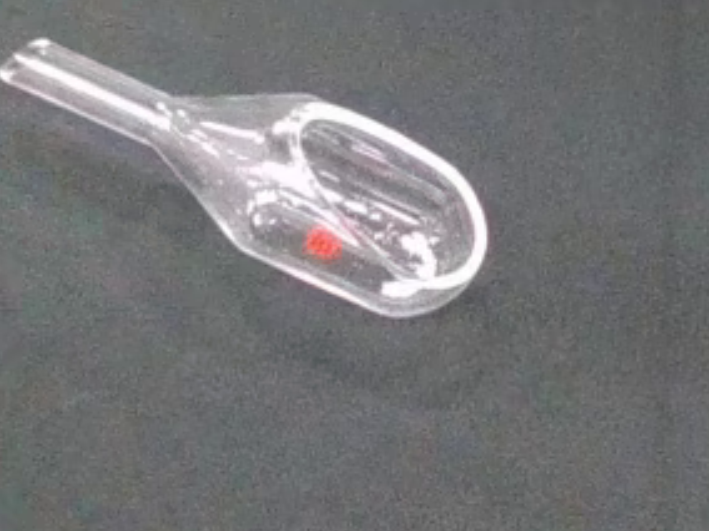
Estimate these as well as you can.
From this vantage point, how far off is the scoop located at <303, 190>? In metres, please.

0.325 m.

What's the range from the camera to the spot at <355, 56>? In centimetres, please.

37.3 cm.

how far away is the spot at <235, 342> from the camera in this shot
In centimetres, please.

31.7 cm.

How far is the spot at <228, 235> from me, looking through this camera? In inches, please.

13.0 in.

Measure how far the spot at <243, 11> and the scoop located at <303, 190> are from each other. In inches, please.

2.7 in.

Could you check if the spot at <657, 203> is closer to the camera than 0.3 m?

No.

